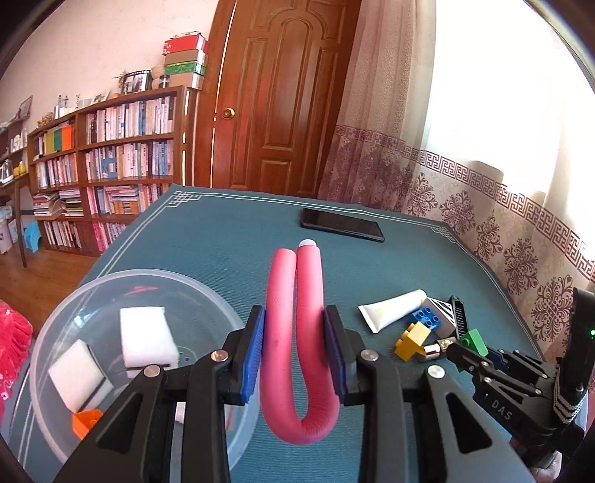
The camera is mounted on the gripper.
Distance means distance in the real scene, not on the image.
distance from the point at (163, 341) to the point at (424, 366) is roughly 25.9 centimetres
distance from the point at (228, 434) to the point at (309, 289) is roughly 11.0 centimetres
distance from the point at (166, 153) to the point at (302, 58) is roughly 93.3 centimetres
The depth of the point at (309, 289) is 12.4 centimetres.
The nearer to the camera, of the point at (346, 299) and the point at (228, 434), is the point at (228, 434).
